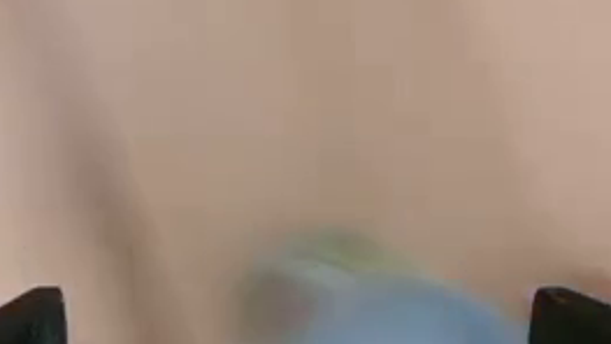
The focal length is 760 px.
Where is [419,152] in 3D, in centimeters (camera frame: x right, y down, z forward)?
(3.7, -0.6, 25.2)

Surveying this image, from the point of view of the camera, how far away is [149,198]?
0.774 ft

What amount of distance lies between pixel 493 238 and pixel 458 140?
35 mm

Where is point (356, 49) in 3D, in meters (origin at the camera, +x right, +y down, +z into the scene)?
(0.016, -0.039, 0.245)

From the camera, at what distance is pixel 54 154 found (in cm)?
27.3

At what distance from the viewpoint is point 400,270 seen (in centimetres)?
25.3

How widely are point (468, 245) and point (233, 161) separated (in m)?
0.084

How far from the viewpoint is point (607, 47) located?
261 millimetres

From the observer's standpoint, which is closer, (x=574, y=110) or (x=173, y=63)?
(x=173, y=63)

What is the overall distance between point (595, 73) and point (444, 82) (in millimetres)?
53

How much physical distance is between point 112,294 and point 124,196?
63 millimetres

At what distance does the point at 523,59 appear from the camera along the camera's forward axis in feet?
0.840

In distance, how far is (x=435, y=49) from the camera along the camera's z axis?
25.0 centimetres

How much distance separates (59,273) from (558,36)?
0.642ft

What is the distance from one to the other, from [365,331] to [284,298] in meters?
0.081

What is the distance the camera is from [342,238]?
248mm

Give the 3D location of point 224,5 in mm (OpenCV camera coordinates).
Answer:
(-26, -52, 237)

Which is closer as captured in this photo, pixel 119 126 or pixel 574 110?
pixel 119 126

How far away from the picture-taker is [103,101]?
0.232 meters

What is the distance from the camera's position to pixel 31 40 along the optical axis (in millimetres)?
269
